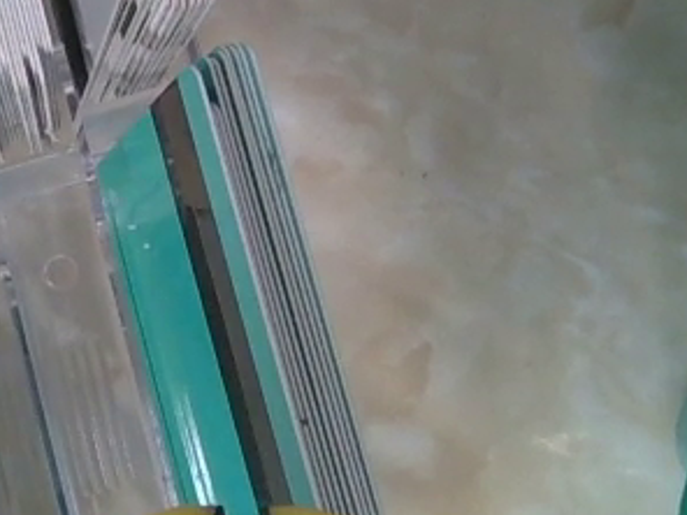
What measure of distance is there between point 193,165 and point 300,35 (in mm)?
121

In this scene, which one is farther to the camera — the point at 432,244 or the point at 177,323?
the point at 432,244

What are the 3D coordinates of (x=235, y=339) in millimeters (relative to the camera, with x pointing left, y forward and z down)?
(16, 133, 12)

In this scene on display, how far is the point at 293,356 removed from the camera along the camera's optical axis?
134 mm

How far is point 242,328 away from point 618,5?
0.548 feet

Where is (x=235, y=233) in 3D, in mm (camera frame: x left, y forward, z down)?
(16, 132, -4)

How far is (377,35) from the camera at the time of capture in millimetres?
246

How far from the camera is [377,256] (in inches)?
9.51

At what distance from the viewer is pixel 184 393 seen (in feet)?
0.449

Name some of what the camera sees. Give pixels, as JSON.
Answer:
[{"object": "clear stand", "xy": [19, 337]}]

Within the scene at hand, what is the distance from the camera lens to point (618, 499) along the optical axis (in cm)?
24.2

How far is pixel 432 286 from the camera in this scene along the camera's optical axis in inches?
9.54

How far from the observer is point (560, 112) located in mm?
248

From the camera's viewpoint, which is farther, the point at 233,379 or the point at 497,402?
the point at 497,402

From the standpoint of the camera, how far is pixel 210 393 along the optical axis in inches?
5.32

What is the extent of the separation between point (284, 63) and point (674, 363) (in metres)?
0.127

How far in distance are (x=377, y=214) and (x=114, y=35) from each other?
13.3 cm
